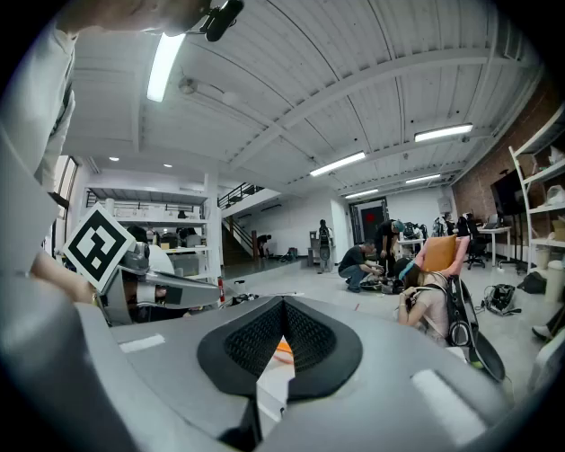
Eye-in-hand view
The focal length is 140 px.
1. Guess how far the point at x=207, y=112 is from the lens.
Roughly 145.3 cm.
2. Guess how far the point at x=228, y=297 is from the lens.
Approximately 221.0 cm.
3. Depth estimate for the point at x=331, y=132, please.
About 206.9 cm.
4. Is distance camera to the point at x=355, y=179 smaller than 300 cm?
No.
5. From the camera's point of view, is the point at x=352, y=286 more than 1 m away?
Yes.
